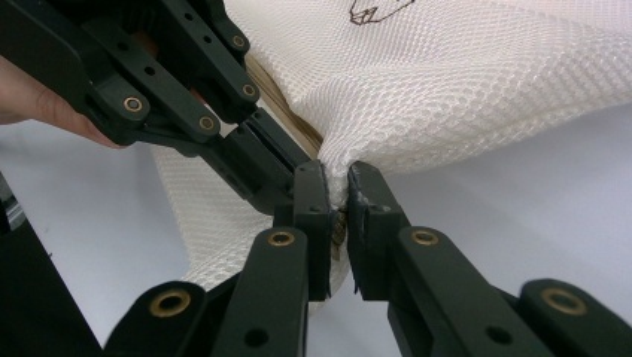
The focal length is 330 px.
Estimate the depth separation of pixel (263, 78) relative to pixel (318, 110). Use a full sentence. Subtracting the depth of pixel (318, 110) from that of pixel (263, 78) gives 63 mm.
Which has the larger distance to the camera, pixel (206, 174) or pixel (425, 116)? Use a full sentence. Of the two, pixel (206, 174) and pixel (425, 116), the farther is pixel (206, 174).
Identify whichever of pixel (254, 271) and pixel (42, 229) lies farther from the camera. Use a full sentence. In terms of distance to the camera, between pixel (254, 271) and pixel (42, 229) the larger belongs to pixel (42, 229).
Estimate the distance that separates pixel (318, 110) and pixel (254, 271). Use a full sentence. The actual distance between pixel (318, 110) and pixel (254, 271) is close to 104 mm.
